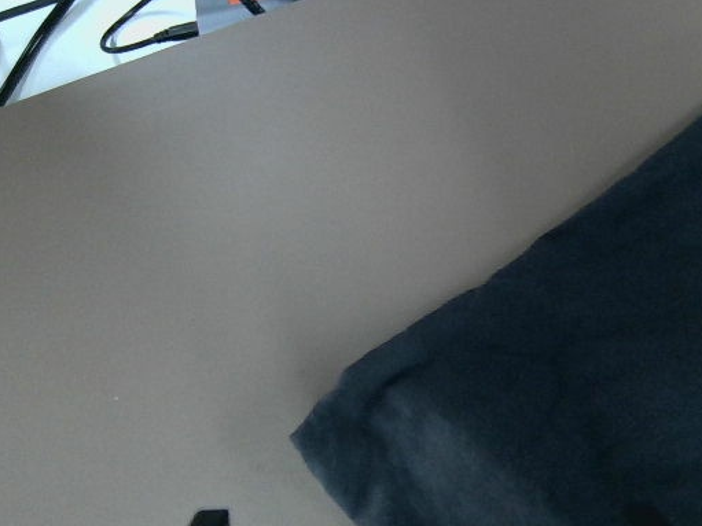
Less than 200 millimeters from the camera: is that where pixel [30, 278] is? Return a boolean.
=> false
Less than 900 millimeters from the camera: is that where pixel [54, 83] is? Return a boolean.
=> true
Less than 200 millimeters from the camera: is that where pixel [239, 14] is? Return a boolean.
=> false
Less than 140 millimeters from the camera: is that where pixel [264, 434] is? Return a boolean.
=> false
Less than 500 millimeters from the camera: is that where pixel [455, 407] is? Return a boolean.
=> true
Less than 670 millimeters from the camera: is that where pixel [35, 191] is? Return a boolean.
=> true
